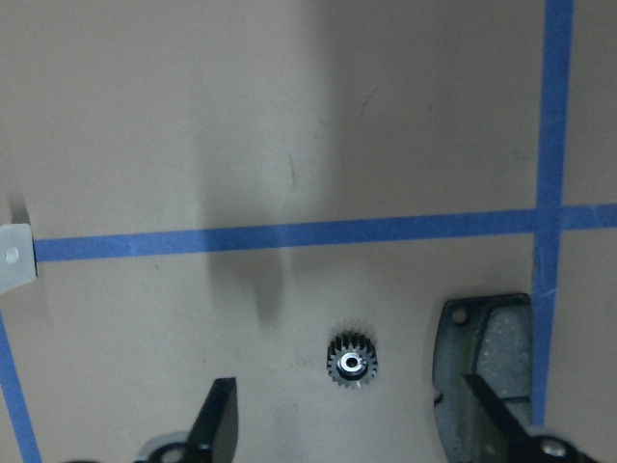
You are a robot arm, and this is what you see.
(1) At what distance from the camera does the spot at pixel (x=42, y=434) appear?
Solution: 219 millimetres
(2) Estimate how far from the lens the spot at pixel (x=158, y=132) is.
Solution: 178 millimetres
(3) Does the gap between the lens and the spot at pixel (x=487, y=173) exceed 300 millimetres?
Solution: no
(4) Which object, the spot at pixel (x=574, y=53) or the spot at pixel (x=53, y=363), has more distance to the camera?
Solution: the spot at pixel (x=53, y=363)
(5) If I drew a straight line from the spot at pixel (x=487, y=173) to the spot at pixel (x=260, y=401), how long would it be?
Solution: 143 millimetres
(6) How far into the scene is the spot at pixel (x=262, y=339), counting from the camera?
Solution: 201 millimetres
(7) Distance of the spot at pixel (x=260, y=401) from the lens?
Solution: 210 millimetres
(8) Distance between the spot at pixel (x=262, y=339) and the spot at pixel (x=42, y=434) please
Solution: 123 millimetres
